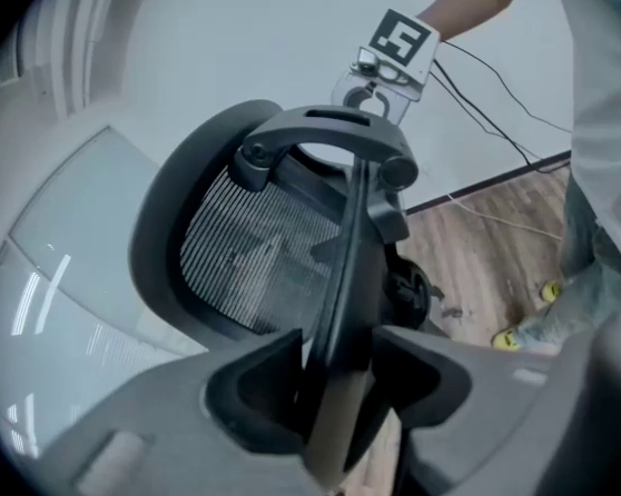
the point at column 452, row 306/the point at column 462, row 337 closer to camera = The point at column 462, row 337.
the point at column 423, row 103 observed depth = 60.3 cm.
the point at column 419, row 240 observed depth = 104.7 cm.
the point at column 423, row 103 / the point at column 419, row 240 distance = 87.0 cm.
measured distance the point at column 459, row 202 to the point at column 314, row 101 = 116.0 cm.
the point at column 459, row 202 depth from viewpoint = 90.5 cm.
